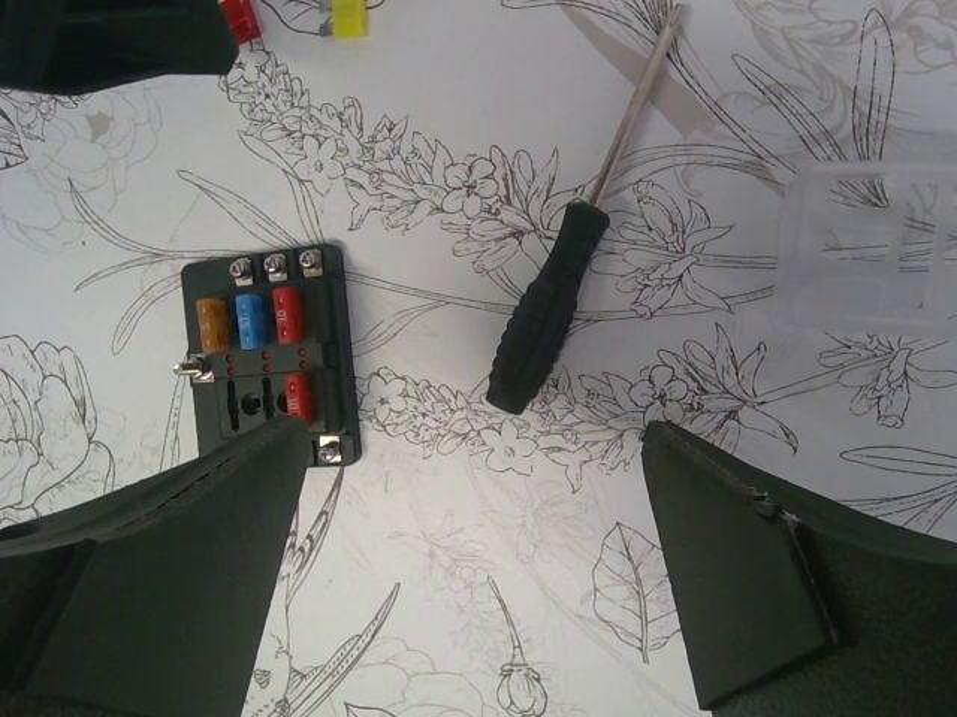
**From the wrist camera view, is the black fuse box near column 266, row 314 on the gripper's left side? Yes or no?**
Yes

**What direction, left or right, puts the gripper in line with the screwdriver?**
right

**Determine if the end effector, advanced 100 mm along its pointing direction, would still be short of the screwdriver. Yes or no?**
No

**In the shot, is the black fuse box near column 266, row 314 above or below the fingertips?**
Above

